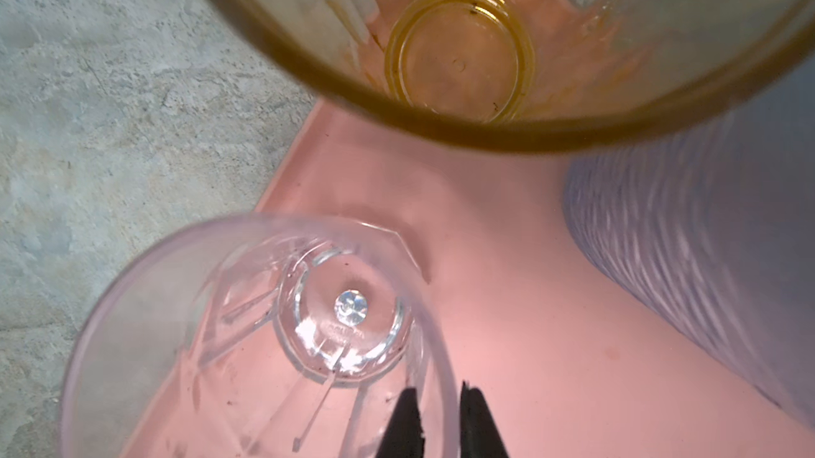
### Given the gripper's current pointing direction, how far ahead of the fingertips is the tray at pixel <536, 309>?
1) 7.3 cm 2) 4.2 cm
1)

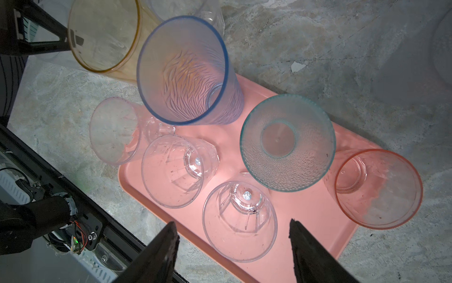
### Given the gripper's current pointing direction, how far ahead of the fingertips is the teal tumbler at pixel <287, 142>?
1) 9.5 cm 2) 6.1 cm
2)

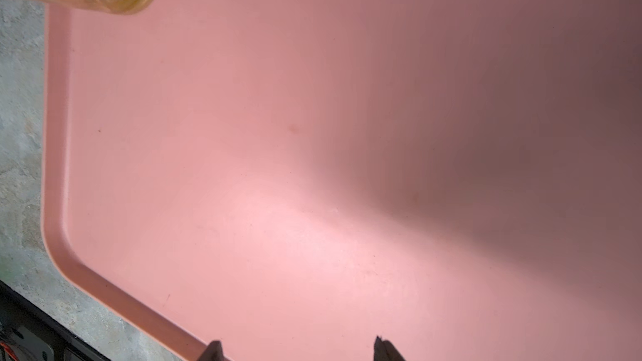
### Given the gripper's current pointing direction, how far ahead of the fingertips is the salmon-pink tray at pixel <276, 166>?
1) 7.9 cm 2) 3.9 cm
1)

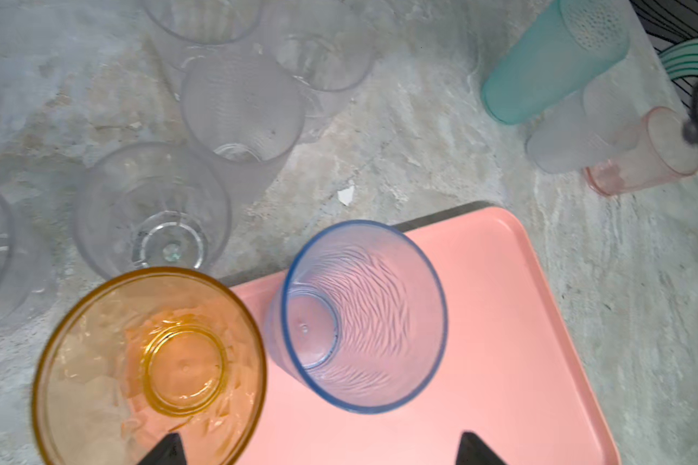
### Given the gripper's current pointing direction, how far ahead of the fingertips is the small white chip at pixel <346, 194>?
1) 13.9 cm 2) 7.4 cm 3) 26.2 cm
3)

